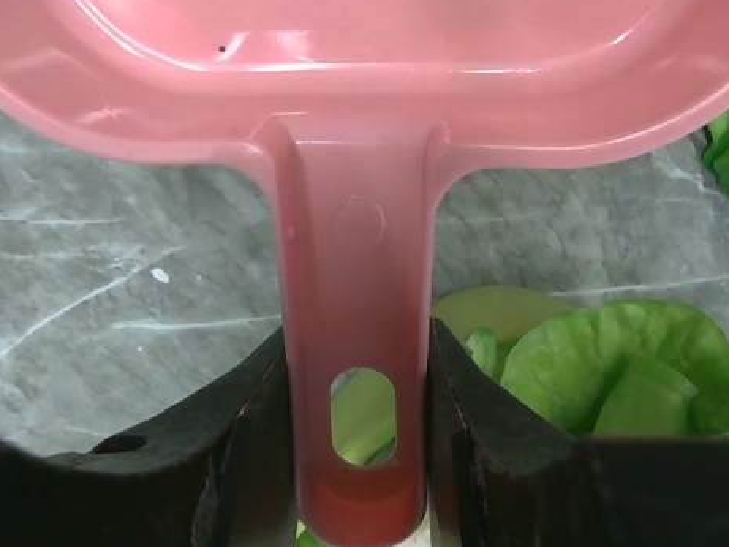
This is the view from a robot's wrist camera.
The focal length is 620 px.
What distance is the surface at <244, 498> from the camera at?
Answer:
I'd estimate 8.1 centimetres.
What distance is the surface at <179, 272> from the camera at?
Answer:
I'd estimate 26.3 centimetres.
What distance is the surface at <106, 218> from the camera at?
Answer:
I'd estimate 24.8 centimetres.
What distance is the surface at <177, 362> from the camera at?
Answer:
I'd estimate 28.4 centimetres.
